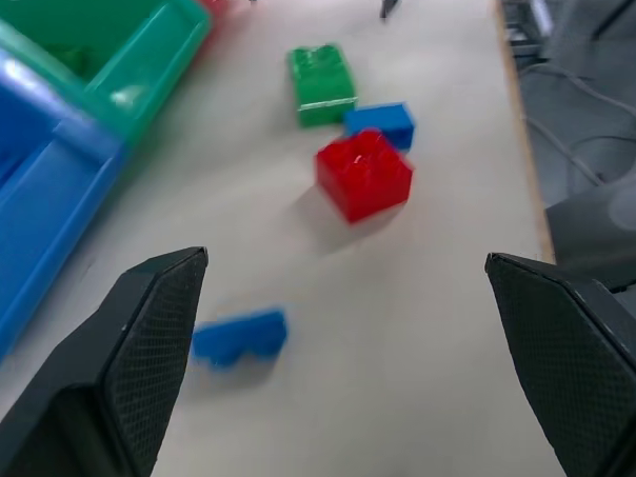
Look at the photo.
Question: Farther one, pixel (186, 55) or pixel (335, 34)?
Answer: Pixel (335, 34)

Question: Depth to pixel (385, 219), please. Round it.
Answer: 19 cm

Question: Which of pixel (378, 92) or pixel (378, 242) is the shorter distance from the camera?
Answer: Pixel (378, 242)

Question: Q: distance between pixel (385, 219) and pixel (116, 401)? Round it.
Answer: 15 cm

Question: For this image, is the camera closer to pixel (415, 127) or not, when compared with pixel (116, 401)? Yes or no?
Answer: No

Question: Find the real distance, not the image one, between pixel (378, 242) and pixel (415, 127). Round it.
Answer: 8 cm

